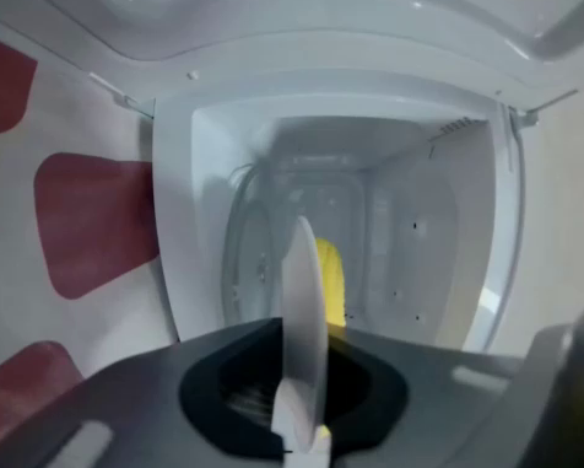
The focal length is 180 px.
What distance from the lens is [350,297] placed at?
1.257 feet

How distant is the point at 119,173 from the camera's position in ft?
0.253

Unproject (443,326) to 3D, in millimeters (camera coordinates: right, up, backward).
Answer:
(159, -97, -154)

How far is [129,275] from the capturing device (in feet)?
0.282

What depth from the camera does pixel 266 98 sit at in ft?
0.278

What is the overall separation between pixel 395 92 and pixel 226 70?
0.085 meters

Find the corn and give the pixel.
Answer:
(329,279)

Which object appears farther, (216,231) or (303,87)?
(216,231)

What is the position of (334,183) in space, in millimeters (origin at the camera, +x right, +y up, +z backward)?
(81, 95, -339)

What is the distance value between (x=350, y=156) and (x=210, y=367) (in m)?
0.297

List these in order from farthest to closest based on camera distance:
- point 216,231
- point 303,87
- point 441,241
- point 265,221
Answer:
point 265,221 > point 441,241 > point 216,231 > point 303,87

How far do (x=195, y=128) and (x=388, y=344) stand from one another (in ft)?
0.466

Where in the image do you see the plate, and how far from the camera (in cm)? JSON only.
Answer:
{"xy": [303, 317], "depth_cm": 8.9}

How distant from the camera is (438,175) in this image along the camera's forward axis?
155mm

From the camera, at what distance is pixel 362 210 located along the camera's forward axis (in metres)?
0.349

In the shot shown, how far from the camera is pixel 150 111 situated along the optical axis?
0.249 ft

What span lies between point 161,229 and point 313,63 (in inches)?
4.63

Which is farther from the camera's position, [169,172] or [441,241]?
[441,241]

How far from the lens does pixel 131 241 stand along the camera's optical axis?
0.291 feet
